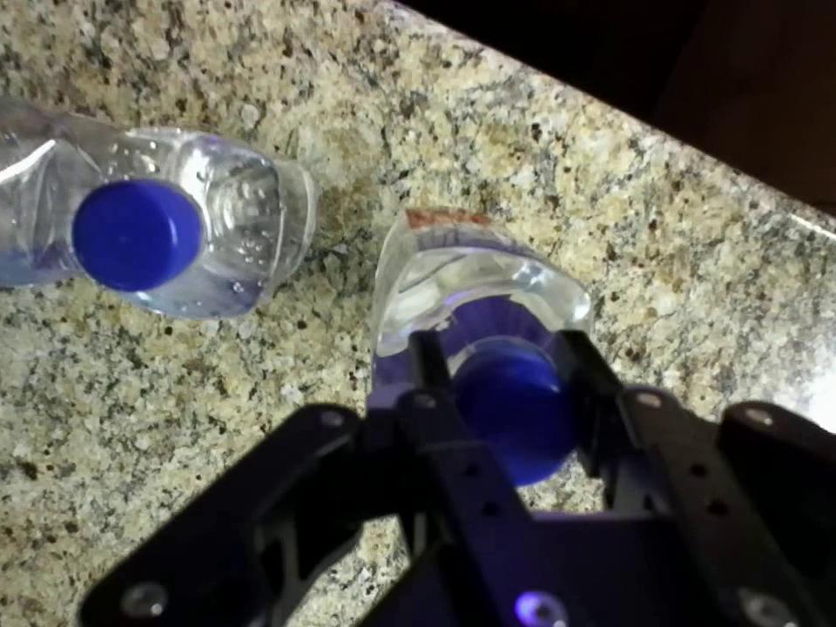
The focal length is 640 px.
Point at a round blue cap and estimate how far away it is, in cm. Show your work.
Pixel: (509, 401)
Edge pixels: (475, 353), (564, 461)
Size in pixels = sqrt((564 - 475)^2 + (461 - 353)^2) = 140 px
True size: about 3.4 cm
Distance from the camera = focal length * true size / size in pixels = 640 * 3.4 / 140 = 15.5 cm
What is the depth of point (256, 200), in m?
0.224
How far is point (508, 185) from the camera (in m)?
0.343
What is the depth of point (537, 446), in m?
0.153
